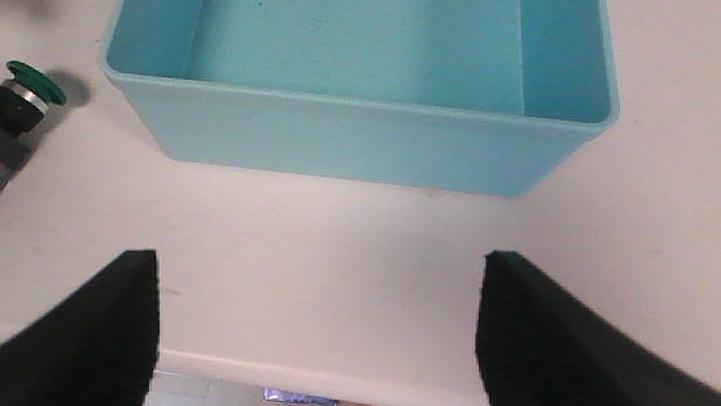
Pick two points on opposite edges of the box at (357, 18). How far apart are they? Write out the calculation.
Actual size ≈ 23.9 cm
Edge pixels: (115, 18), (605, 18)
Apparent size = 605 - 115 = 490 px
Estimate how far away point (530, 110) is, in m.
0.40
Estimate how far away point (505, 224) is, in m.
0.38
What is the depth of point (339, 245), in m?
0.37
